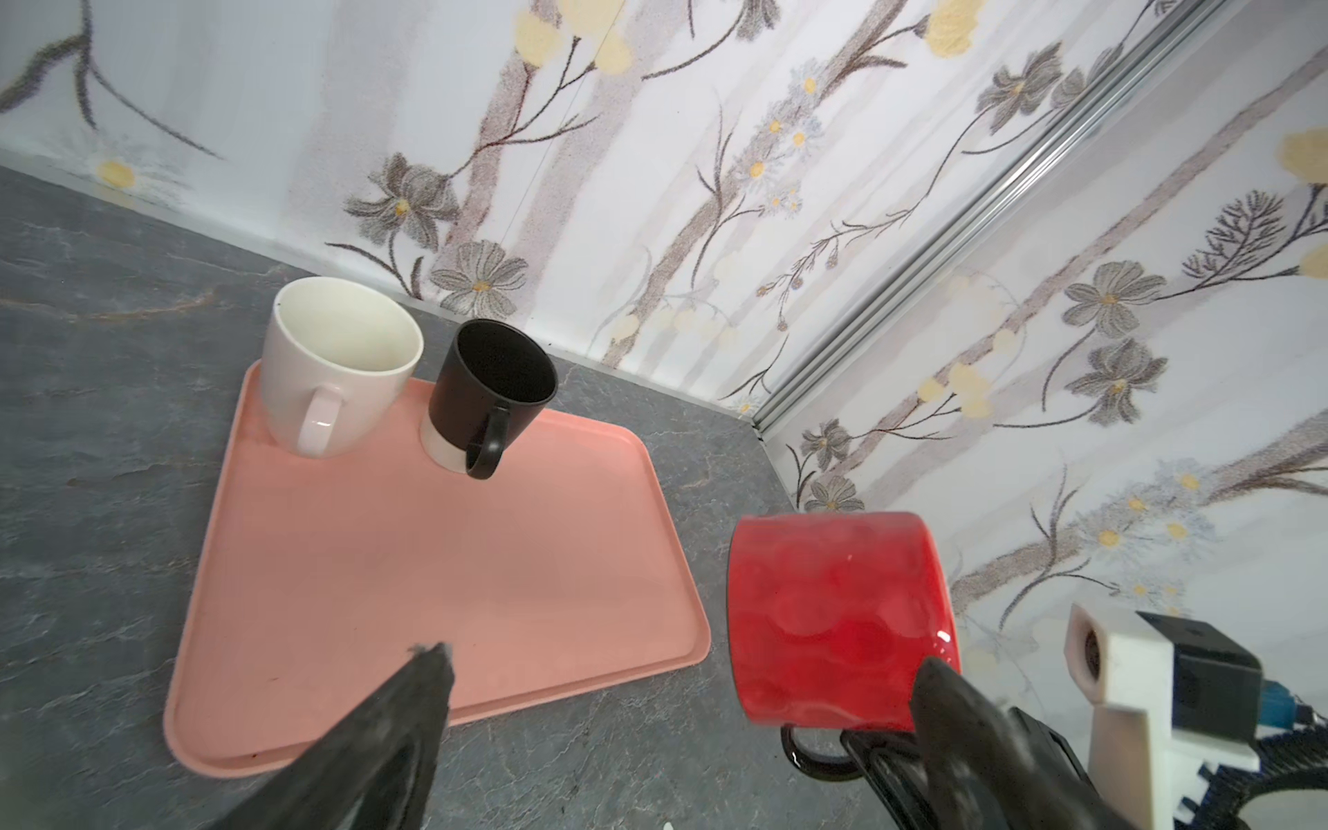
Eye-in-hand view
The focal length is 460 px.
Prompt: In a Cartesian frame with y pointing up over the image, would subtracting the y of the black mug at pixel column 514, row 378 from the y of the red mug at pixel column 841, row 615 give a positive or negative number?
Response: negative

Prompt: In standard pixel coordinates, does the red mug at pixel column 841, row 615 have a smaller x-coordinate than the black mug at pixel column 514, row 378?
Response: no

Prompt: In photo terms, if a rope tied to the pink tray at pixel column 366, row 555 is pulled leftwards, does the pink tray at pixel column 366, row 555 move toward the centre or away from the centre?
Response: away from the centre

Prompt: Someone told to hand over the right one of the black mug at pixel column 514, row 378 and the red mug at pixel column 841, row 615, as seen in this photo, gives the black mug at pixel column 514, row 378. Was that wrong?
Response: yes

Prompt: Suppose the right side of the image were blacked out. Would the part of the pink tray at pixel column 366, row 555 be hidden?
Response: no

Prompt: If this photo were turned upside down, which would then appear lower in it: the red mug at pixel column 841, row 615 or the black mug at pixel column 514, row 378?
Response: the black mug

